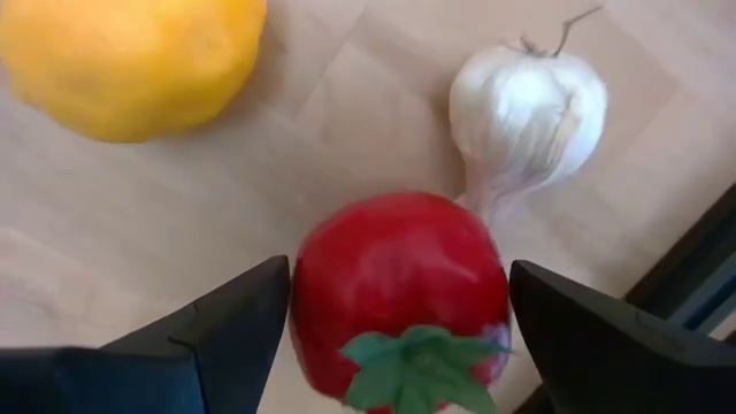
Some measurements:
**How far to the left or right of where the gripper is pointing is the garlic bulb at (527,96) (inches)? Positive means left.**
-1.2

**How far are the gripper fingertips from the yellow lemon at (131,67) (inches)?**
3.4

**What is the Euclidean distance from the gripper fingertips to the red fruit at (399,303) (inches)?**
1.0

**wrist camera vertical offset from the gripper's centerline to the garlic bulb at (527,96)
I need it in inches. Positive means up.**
1.9

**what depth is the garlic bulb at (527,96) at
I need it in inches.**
3.7

